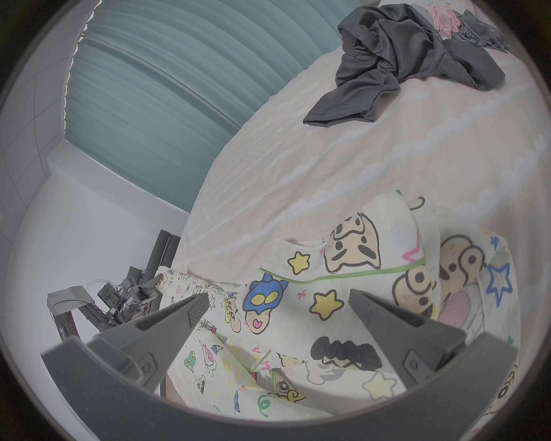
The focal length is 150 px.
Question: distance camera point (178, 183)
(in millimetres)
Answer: 1776 mm

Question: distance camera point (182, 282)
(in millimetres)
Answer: 300 mm

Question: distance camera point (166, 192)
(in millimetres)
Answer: 1865 mm

